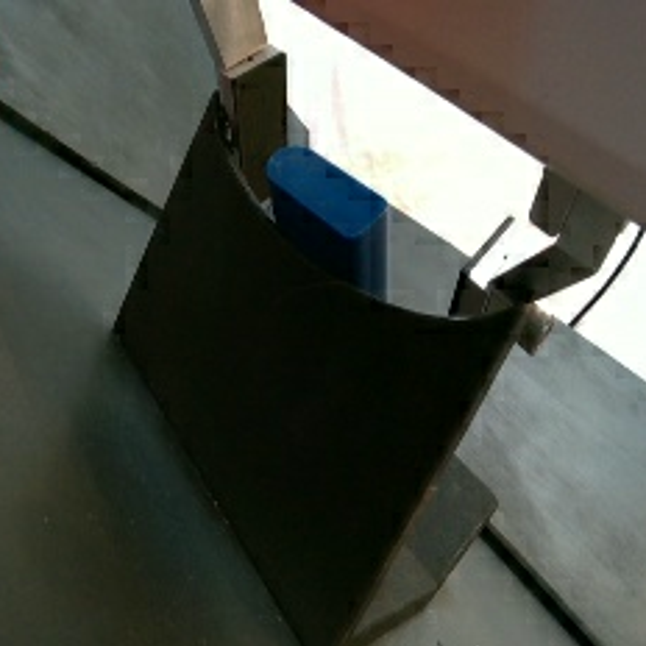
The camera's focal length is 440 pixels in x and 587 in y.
Question: Next: overall length of the blue block at (338, 221). In inches, please.
Answer: 1.5

Question: Estimate the camera's range to the blue block at (338, 221). In inches, please.
Answer: 4.4

